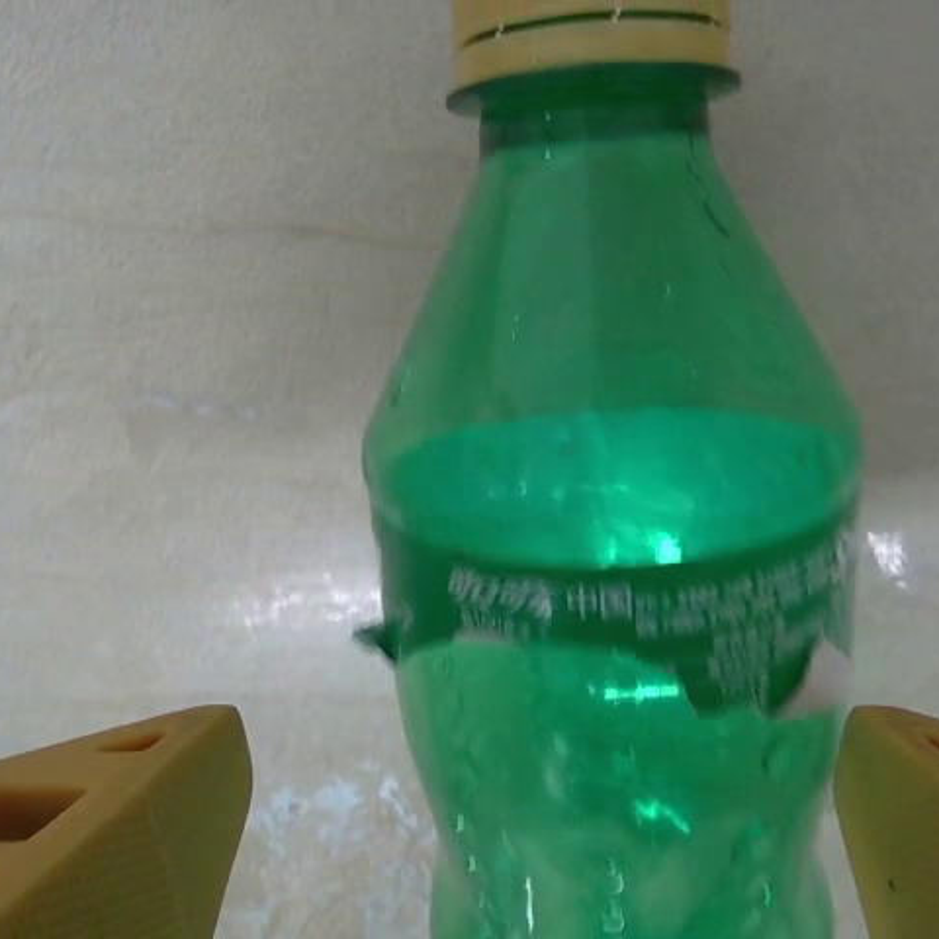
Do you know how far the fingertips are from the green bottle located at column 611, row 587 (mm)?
The fingertips are 31mm from the green bottle located at column 611, row 587.
